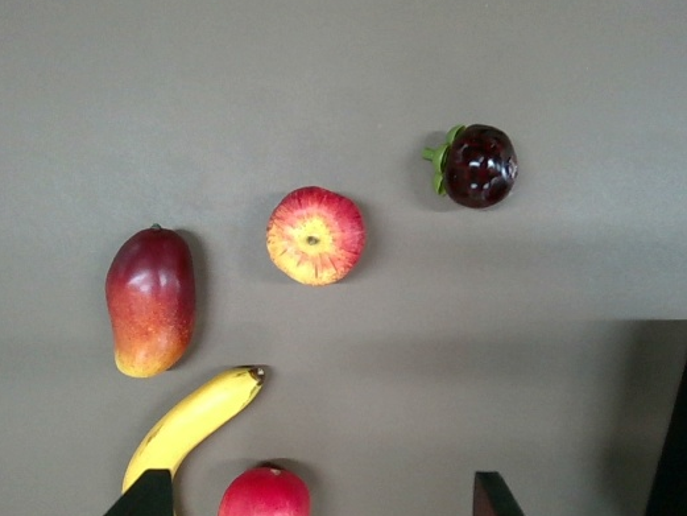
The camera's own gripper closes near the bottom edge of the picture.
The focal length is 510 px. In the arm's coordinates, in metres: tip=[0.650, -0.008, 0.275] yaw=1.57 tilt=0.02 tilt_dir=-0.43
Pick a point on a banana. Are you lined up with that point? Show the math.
Banana: at (191, 425)
Spot straight below the gripper: (346, 342)
Error right in the picture: about -0.127 m
Error up in the picture: about -0.061 m
Picture right, in the arm's axes = (cos(yaw), sin(yaw)) = (cos(1.57), sin(1.57)) = (0.001, 1.000)
Picture up, in the arm's axes = (-sin(yaw), cos(yaw)) = (-1.000, 0.001)
Move = error right * picture right + error up * picture up = -0.127 * (0.001, 1.000) + (-0.061) * (-1.000, 0.001) = (0.061, -0.127) m
Target = tip + move = (0.650, -0.008) + (0.061, -0.127) = (0.711, -0.135) m
Length of the move = sqrt(0.061^2 + (-0.127)^2) = 0.141 m
Lined up (within 0.02 m)? 0.141 >= 0.02, so no
